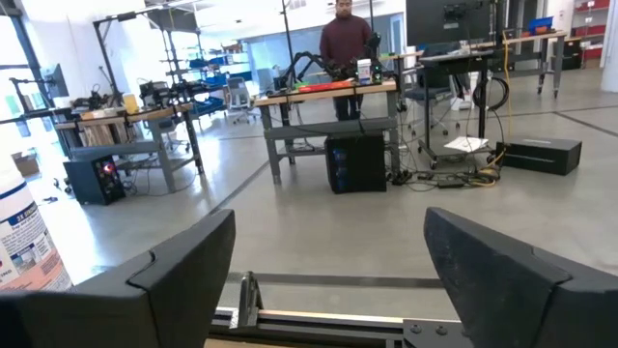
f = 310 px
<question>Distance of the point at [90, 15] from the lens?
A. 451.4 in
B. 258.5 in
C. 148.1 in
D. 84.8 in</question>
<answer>C</answer>
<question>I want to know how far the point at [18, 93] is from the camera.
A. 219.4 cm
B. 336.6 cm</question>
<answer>B</answer>
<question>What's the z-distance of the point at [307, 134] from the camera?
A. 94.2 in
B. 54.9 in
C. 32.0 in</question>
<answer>A</answer>
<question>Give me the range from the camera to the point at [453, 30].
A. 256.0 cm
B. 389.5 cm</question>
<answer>A</answer>
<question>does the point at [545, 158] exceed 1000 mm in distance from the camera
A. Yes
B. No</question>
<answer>A</answer>
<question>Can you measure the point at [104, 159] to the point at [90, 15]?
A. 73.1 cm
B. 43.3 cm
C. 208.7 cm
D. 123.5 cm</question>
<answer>C</answer>
